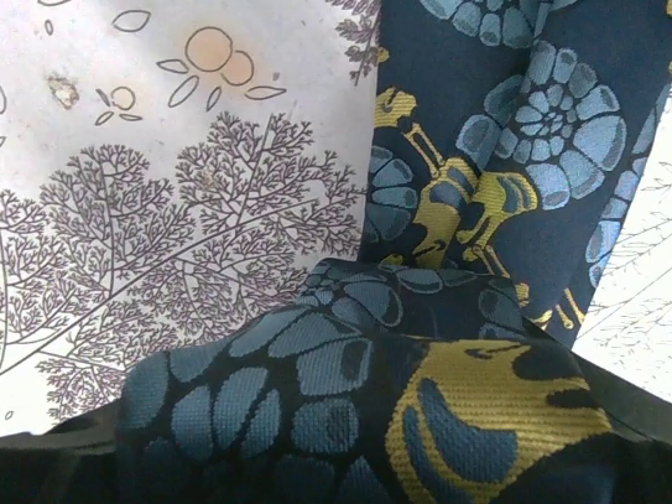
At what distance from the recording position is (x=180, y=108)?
0.14 meters

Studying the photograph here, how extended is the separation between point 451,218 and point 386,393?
3.14 inches

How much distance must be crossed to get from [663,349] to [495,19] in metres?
0.11

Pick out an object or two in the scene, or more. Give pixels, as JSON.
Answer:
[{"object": "tie", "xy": [547, 112]}]

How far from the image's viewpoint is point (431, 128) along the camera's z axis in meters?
0.13

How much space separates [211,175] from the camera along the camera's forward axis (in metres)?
0.14

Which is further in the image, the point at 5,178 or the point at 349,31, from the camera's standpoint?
the point at 5,178

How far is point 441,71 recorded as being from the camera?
12.2 cm

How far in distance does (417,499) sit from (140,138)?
0.376ft

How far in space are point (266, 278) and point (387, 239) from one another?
3.7 cm

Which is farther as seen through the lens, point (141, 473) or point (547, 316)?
point (547, 316)

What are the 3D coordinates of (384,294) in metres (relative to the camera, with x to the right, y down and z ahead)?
(0.011, 0.009, 0.114)

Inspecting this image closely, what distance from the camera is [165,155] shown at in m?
0.14

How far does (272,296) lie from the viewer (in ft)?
0.50

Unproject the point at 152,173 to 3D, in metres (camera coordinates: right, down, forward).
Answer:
(-0.046, -0.020, 0.142)

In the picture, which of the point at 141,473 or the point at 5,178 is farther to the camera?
the point at 5,178

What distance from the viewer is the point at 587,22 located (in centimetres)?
10.8

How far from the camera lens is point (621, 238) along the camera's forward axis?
139 millimetres
